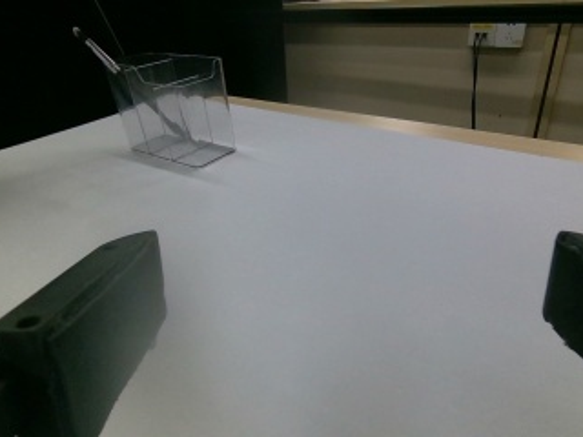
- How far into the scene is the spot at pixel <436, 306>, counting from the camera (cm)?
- 22.0 centimeters
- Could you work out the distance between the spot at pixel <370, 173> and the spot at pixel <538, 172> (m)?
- 0.151 meters
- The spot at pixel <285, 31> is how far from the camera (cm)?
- 172.1 centimeters
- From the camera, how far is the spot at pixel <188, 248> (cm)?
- 29.8 centimeters
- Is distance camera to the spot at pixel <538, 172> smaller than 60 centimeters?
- yes
